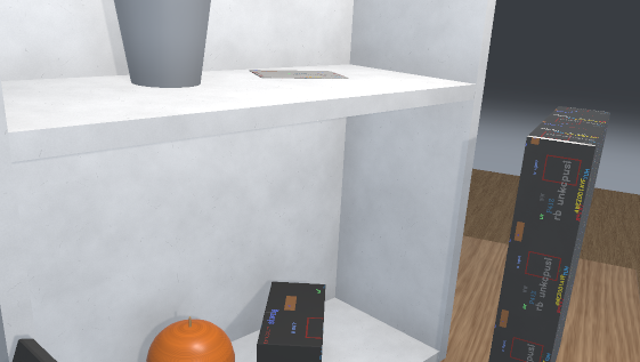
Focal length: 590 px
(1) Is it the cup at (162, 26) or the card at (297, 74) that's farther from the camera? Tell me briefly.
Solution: The card is further away.
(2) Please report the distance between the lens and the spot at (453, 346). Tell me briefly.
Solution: Estimated at 71.7 centimeters.
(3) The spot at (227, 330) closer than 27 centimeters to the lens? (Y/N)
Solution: N
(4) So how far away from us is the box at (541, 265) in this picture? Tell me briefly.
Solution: That's 51.6 centimeters.
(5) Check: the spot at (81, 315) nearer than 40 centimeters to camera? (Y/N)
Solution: N
